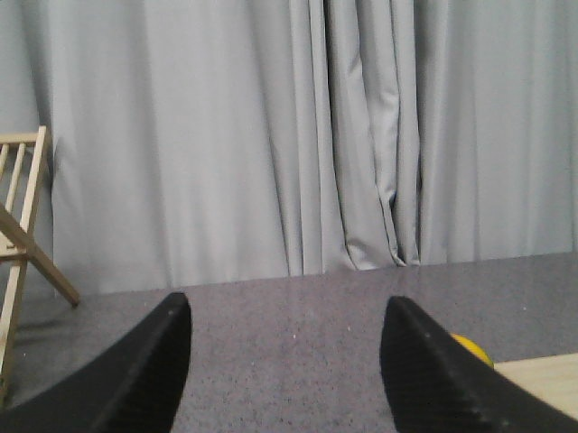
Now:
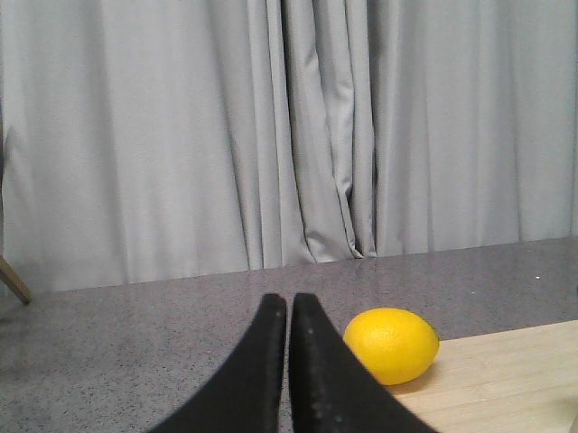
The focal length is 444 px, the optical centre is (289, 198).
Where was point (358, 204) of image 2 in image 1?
[402, 212]
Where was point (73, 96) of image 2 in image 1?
[120, 105]
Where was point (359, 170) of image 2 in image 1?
[403, 176]
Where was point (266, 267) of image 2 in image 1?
[306, 274]
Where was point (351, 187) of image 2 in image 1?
[395, 195]
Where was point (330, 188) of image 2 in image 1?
[372, 196]
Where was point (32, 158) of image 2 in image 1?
[81, 165]
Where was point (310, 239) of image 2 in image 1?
[351, 246]
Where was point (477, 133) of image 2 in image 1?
[528, 138]
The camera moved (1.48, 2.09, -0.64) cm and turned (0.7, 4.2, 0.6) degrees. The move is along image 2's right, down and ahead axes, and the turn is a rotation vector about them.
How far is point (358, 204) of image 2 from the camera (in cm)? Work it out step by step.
In image 1: (402, 212)
Lens distortion: small
With the camera's turn undone = (402, 212) rotated by (-0.7, -4.2, -0.6) degrees = (368, 216)
Shift in y = 216 − 204 = 12 px
Pixels from centre = 216 − 198 = 18 px
Depth = (focal length × move down − pixels from centre × move ahead) ÷ shift = (444 × 2.09 − 18 × (-0.64)) ÷ 12 = (927.96 − (-11.52)) ÷ 12 = 939.48 ÷ 12 = 78.3 cm
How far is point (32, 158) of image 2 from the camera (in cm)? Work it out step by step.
In image 1: (81, 165)
Lens distortion: small
With the camera's turn undone = (81, 165) rotated by (-0.7, -4.2, -0.6) degrees = (40, 172)
Shift in y = 172 − 158 = 14 px
Pixels from centre = 172 − 198 = -26 px
Depth = (focal length × move down − pixels from centre × move ahead) ÷ shift = (444 × 2.09 − (-26) × (-0.64)) ÷ 14 = (927.96 − 16.64) ÷ 14 = 911.32 ÷ 14 = 65.1 cm
